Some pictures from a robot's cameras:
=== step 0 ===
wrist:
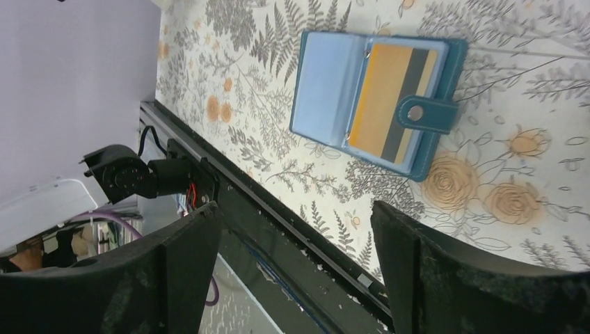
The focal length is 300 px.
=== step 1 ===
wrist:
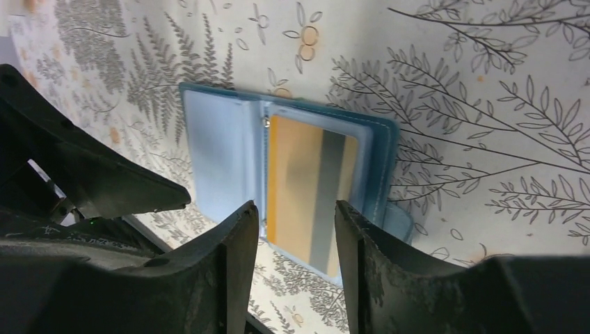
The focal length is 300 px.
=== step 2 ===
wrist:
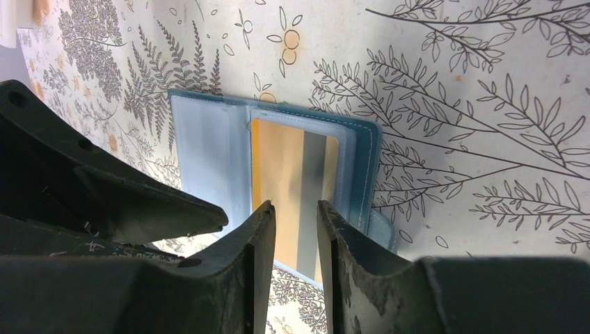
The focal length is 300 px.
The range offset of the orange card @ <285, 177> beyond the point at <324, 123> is 2.2 cm.
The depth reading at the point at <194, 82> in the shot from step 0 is 50.1 cm.
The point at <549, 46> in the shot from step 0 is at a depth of 17.1 cm.
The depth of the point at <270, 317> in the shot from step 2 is 22.8 cm.
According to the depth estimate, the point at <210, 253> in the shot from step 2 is 8.5 cm from the camera.
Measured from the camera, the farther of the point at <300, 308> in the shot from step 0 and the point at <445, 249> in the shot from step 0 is the point at <300, 308> in the shot from step 0.
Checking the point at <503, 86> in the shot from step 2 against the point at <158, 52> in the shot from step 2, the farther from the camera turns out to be the point at <158, 52> in the shot from step 2.
